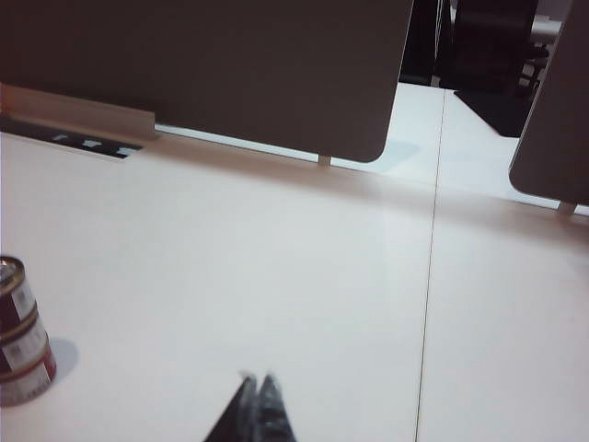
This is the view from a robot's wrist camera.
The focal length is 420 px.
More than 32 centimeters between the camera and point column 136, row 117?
Yes

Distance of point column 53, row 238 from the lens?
Approximately 51.2 centimeters

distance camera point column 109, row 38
Approximately 73.8 centimeters

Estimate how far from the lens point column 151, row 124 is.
Approximately 77.2 centimeters

